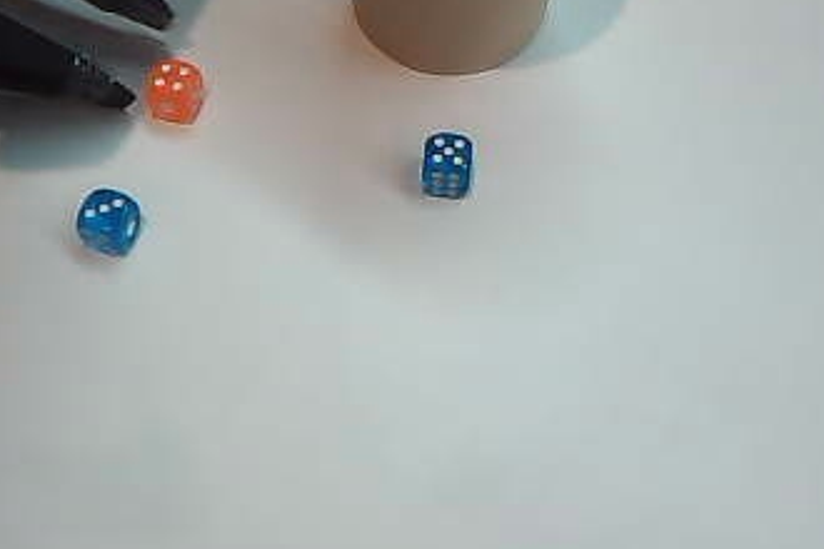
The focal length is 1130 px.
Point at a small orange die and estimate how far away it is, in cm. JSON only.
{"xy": [176, 91], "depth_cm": 28.7}
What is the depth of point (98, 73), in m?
0.28
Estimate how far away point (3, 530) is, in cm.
23.7
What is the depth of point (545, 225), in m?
0.27
